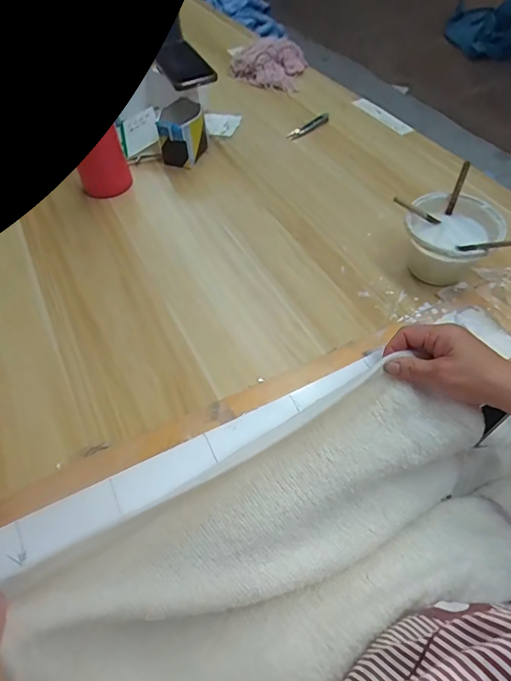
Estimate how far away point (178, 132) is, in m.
0.667
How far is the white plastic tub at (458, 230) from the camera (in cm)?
52.6
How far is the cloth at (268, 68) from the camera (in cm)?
87.6
